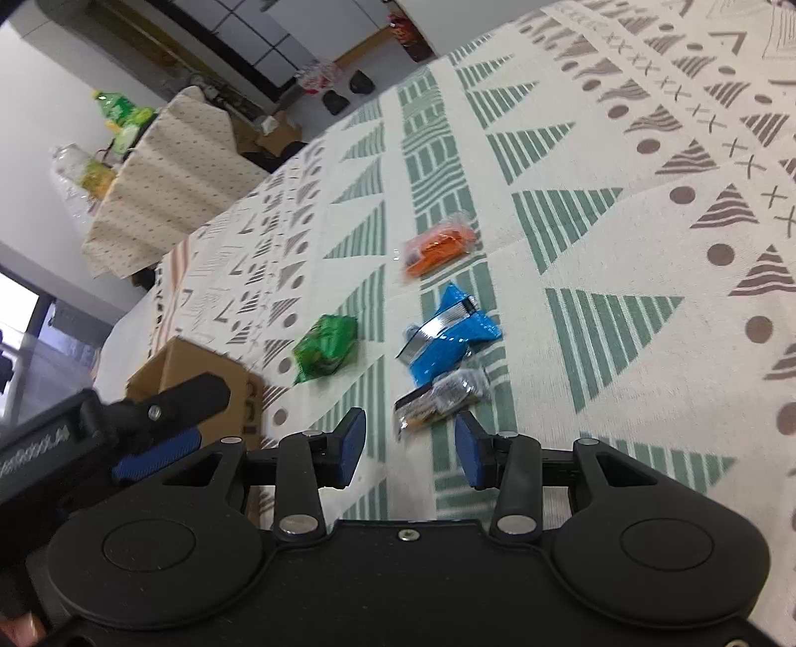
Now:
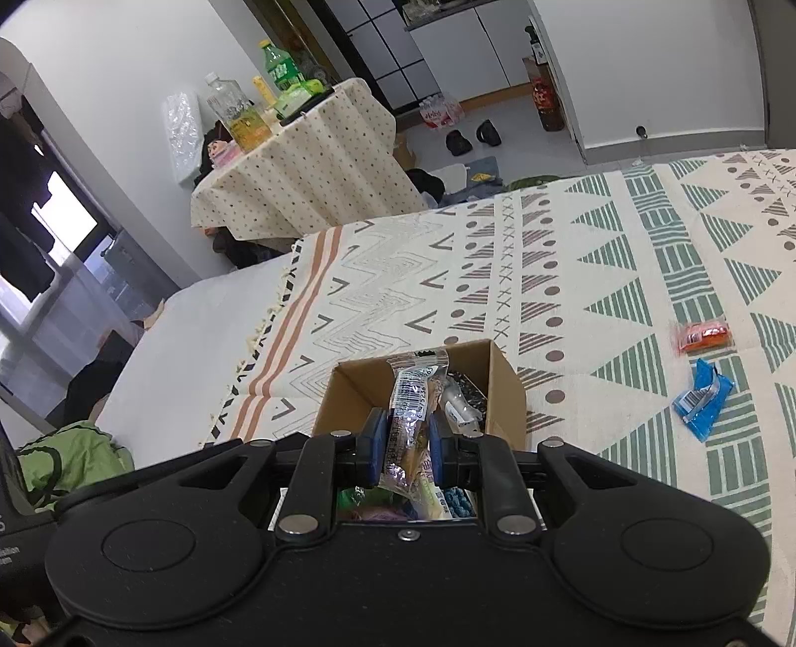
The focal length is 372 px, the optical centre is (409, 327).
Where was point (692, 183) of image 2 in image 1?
[469, 64]
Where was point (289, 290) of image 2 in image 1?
[160, 311]
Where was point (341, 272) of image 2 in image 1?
[188, 282]
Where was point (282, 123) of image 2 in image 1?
[121, 163]
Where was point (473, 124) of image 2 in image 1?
[348, 78]
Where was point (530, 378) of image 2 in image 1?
[271, 351]
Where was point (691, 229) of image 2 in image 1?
[454, 116]
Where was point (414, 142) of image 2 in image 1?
[297, 115]
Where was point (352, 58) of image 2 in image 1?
[225, 53]
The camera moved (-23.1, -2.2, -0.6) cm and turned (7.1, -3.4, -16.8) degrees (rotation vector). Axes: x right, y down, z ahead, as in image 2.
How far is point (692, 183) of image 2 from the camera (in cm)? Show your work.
In image 1: (469, 64)
Lens distortion: too large to triangulate
Depth ≈ 38.4 cm
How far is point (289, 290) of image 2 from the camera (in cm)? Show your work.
In image 1: (160, 311)
Lens distortion: too large to triangulate
Depth ≈ 70.1 cm
